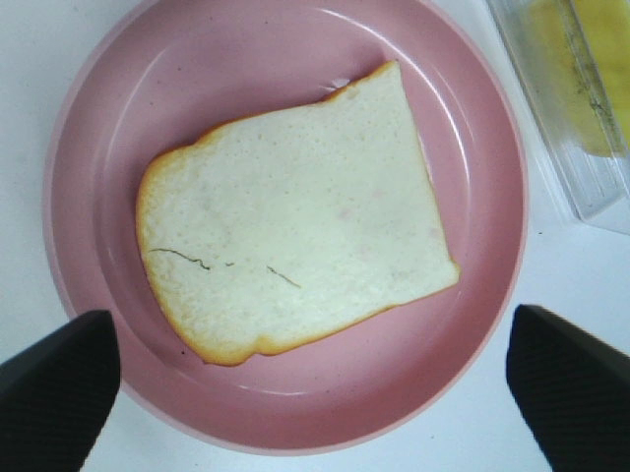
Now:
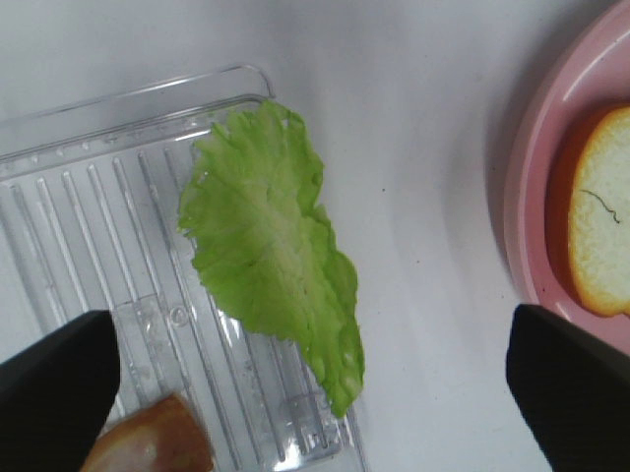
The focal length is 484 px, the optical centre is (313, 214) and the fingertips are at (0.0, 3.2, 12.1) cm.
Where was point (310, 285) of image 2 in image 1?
out of view
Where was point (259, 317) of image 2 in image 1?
out of view
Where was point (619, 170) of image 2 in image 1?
[186, 217]
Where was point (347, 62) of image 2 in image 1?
out of view
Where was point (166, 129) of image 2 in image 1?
out of view
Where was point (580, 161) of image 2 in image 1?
[137, 222]
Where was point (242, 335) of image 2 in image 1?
out of view
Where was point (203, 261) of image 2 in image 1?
out of view
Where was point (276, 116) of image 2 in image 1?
out of view
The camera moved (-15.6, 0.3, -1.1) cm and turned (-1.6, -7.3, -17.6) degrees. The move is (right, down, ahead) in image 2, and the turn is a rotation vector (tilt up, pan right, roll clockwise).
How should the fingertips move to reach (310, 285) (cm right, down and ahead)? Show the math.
In image 1: out of view, so can't triangulate
Depth by eye ≈ 17.8 cm
Right of the camera = (x - centre x) * depth / focal length = (310 - 313) * 17.8 / 484 = -0.1 cm
Down from the camera = (y - centre y) * depth / focal length = (285 - 214) * 17.8 / 484 = 2.6 cm
Offset = (right, down, depth) - fingertips = (-0.1, 2.6, 17.8) - (0.0, 3.2, 12.1) = (-0.1, -0.6, 5.7) cm
Is that point where the fingertips would close? no
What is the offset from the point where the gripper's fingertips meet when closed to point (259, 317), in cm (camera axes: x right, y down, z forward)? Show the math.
In image 1: out of view, so can't triangulate
Depth by eye ≈ 22.2 cm
Right of the camera = (x - centre x) * depth / focal length = (259 - 313) * 22.2 / 484 = -2.5 cm
Down from the camera = (y - centre y) * depth / focal length = (317 - 214) * 22.2 / 484 = 4.7 cm
Offset = (right, down, depth) - fingertips = (-2.5, 4.7, 22.2) - (0.0, 3.2, 12.1) = (-2.5, 1.5, 10.1) cm
Is that point where the fingertips would close? no
